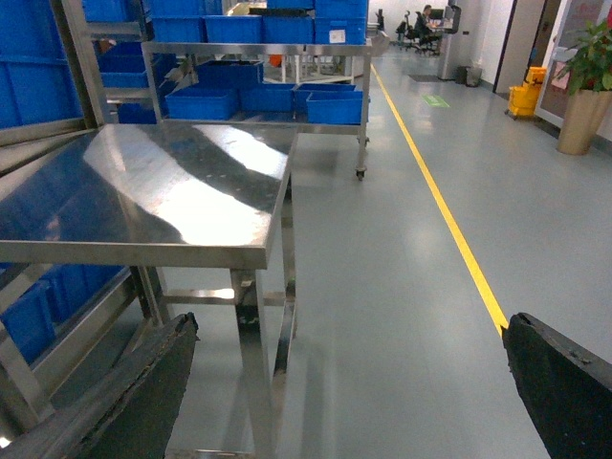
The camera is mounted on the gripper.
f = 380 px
In camera coordinates, point (224, 242) has a depth of 533 millimeters.
From point (224, 242) to point (165, 412) it is 458 millimeters.
The depth of point (256, 208) is 627 millimeters.
From the viewpoint of this photo, point (307, 420) is 1153 millimeters away.
